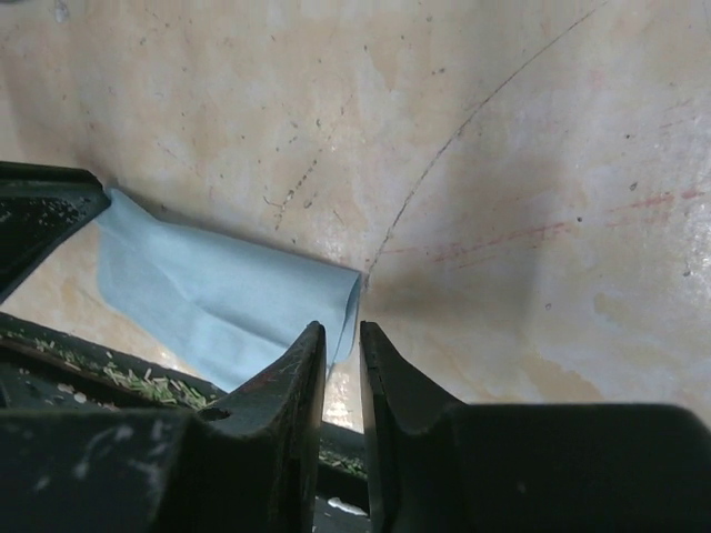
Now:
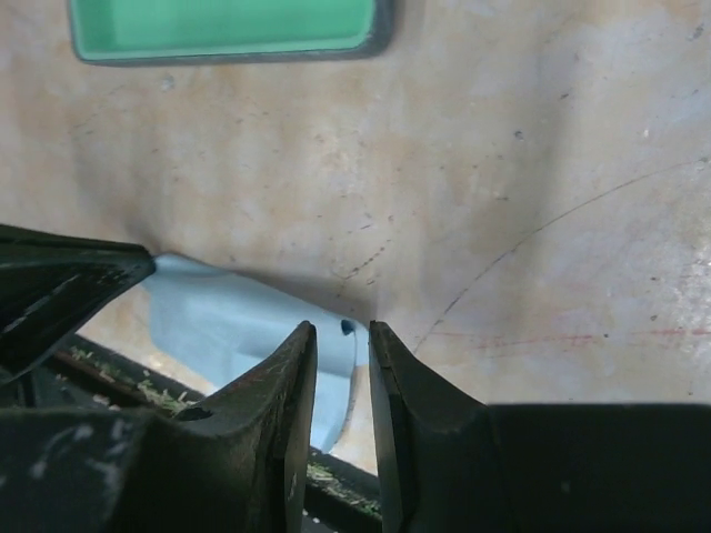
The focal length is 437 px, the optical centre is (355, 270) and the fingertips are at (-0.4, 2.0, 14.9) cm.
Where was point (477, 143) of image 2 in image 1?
[400, 6]
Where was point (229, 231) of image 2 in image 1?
[154, 175]
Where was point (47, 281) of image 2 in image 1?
out of view
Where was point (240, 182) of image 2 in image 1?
[156, 115]
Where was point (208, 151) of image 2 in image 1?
[117, 85]
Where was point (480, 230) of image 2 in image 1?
[418, 116]
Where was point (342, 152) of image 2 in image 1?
[255, 54]
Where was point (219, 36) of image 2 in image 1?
out of view
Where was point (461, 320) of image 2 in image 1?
[412, 231]
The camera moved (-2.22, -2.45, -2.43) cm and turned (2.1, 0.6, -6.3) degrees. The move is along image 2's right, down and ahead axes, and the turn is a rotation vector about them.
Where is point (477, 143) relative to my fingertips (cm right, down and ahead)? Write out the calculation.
Match in image 1: (400, 6)
Lens distortion: small
Without the rotation = (400, 6) rotated by (-2.1, -0.6, 6.3) degrees = (422, 34)
Shift in y = 34 - 143 = -109 px
Pixels from centre = 34 - 270 = -236 px
Depth = (focal length * move down - pixels from centre * move ahead) / shift = (437 * (-2.45) - (-236) * (-2.43)) / (-109) = (-1070.65 - 573.48) / (-109) = -1644.13 / (-109) = 15.1 cm
Right of the camera = (x - centre x) * depth / focal length = (477 - 355) * 15.1 / 437 = 4.2 cm
Down from the camera = (y - centre y) * depth / focal length = (143 - 270) * 15.1 / 437 = -4.4 cm
From the fingertips = (right, down, depth) - fingertips = (4.2, -4.4, 15.1) - (-0.4, 2.0, 14.9) = (4.6, -6.4, 0.2) cm
Would the fingertips close on that exact spot? no
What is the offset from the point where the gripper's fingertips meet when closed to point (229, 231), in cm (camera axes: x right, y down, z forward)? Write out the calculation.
Match in image 1: (154, 175)
Lens distortion: small
Without the rotation = (154, 175) rotated by (-2.1, -0.6, 6.3) degrees = (161, 170)
Shift in x = 161 - 229 = -68 px
Pixels from centre = 161 - 355 = -194 px
Depth = (focal length * move right - pixels from centre * move ahead) / shift = (437 * (-2.22) - (-194) * (-2.43)) / (-68) = (-970.14 - 471.42) / (-68) = -1441.56 / (-68) = 21.2 cm
Right of the camera = (x - centre x) * depth / focal length = (229 - 355) * 21.2 / 437 = -6.1 cm
Down from the camera = (y - centre y) * depth / focal length = (231 - 270) * 21.2 / 437 = -1.9 cm
From the fingertips = (right, down, depth) - fingertips = (-6.1, -1.9, 21.2) - (-0.4, 2.0, 14.9) = (-5.7, -3.9, 6.3) cm
Would the fingertips close on that exact spot? no
